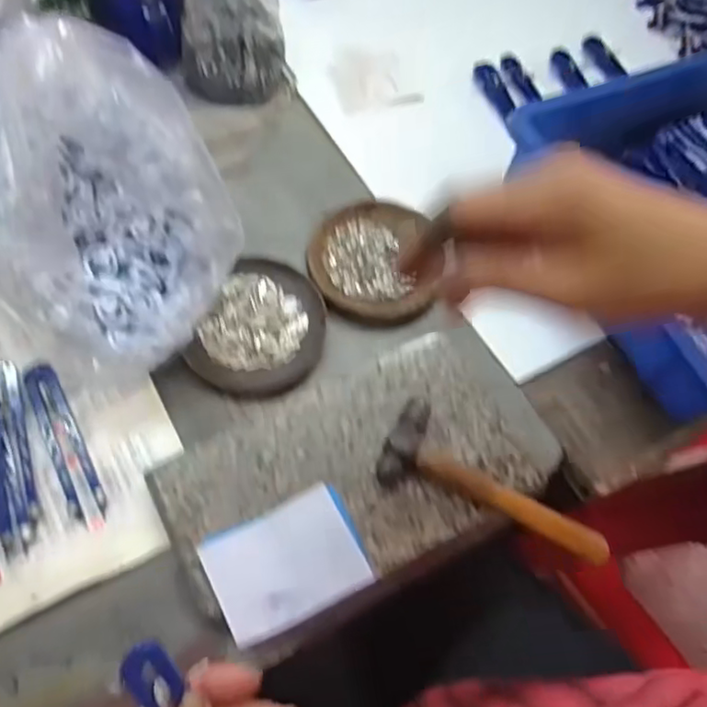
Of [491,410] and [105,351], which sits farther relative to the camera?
[491,410]

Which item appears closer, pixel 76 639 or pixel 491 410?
pixel 76 639

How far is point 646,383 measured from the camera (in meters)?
0.519

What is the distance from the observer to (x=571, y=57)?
688mm

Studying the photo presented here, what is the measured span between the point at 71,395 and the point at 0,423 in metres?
0.052

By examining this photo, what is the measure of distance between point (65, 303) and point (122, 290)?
42 mm

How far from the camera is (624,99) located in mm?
541

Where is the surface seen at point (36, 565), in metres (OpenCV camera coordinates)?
(-0.210, 0.141, 0.392)

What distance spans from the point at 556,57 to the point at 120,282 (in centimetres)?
52.0

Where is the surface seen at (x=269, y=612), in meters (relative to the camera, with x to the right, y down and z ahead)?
(-0.052, 0.158, 0.377)

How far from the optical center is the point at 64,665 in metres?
0.374

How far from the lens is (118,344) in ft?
1.409

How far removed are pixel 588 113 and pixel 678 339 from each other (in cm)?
20.4

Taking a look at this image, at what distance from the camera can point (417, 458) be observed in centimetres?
42.8

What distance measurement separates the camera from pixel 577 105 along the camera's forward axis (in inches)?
20.92

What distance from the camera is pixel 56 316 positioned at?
423 mm

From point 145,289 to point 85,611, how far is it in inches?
8.95

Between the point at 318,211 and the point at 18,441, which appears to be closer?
the point at 18,441

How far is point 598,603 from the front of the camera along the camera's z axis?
36.00 inches

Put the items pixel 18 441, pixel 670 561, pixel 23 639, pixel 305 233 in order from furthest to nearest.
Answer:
pixel 670 561, pixel 305 233, pixel 18 441, pixel 23 639

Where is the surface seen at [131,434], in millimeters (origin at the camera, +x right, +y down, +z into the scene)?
(-164, 60, 444)

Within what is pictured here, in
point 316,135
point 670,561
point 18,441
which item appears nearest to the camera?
point 18,441

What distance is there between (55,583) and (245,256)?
0.937 ft
